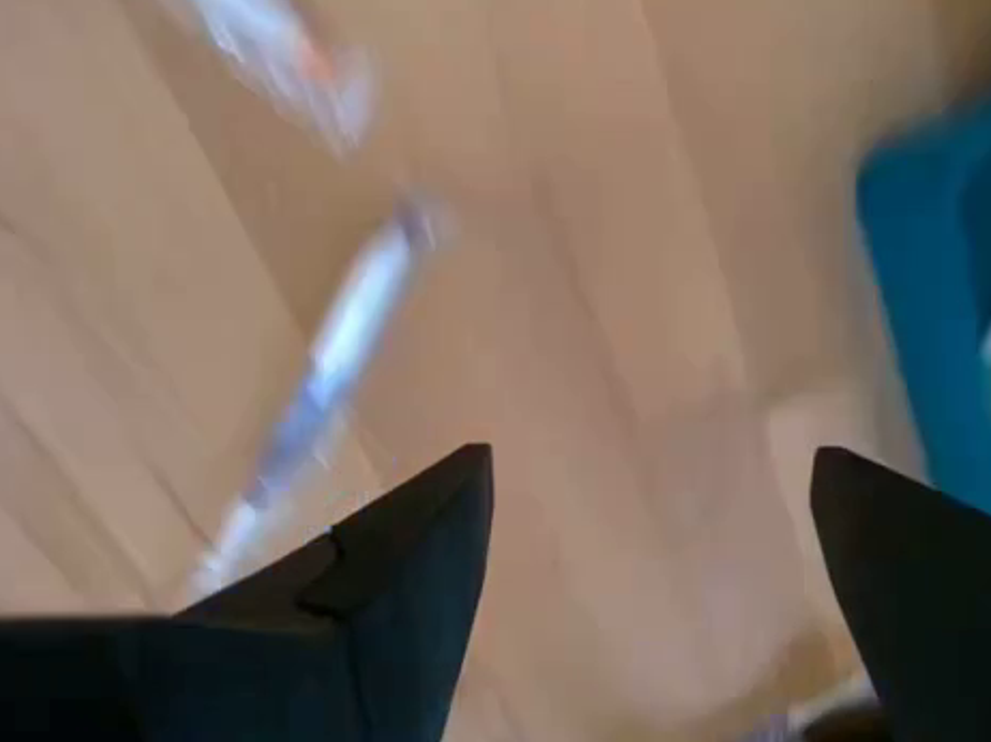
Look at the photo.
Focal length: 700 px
To back off from the toothbrush at (331,363), should the gripper head right or left in the camera's view?
right
If the toothbrush at (331,363) switched sides relative to the gripper, would it end up on the camera's left?
no
To push the teal bin at (985,417) off the nearer of the photo's left and right edges, which side of it do I poke, left or right?
left
